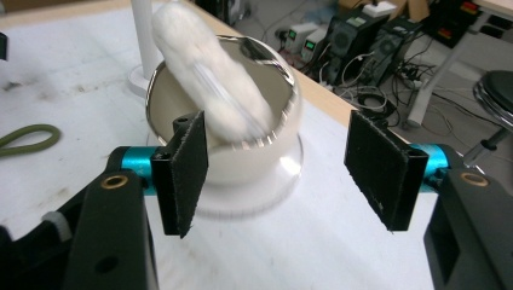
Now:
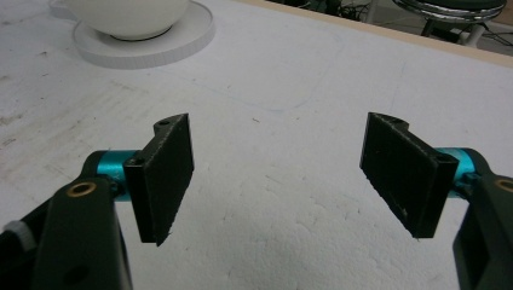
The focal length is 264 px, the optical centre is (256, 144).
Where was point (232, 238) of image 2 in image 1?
out of view
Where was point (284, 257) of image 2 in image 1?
out of view
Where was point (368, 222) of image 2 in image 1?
out of view
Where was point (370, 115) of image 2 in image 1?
on the gripper
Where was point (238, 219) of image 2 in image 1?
out of view
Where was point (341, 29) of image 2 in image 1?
hidden
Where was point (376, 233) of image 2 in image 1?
out of view
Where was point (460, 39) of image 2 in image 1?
out of view
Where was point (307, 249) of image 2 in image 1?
out of view
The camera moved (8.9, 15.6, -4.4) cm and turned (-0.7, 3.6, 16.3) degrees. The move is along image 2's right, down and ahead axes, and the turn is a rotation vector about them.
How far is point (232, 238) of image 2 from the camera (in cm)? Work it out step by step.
Match in image 1: out of view, so can't triangulate
Depth: about 15.7 cm
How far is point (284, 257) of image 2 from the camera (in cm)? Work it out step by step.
Match in image 1: out of view, so can't triangulate
Depth: about 14.9 cm
